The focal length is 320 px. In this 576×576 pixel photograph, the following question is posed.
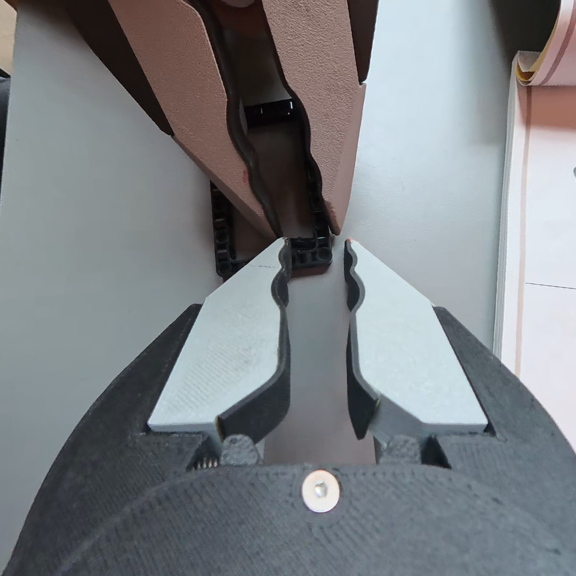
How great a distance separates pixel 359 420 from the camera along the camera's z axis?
0.251 ft

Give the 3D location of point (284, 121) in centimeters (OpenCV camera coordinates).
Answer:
(-0.1, -8.9, 16.6)

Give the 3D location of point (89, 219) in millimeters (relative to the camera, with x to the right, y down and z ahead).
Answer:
(-105, -37, 180)

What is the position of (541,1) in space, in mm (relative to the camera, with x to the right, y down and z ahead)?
(134, -151, 147)

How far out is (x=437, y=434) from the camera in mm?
61

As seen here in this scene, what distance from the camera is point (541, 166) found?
135 millimetres

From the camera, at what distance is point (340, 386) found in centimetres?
14.5

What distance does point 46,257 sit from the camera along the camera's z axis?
0.597ft

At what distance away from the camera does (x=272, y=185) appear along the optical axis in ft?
0.54

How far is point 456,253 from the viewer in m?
0.14

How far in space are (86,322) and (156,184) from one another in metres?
0.08

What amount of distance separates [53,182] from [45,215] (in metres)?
0.02

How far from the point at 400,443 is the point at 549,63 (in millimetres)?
159

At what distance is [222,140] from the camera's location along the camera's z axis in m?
0.12

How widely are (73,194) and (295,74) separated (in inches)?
5.74

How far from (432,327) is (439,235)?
0.08 m

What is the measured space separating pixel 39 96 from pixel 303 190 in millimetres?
169

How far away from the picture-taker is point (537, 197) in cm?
13.4
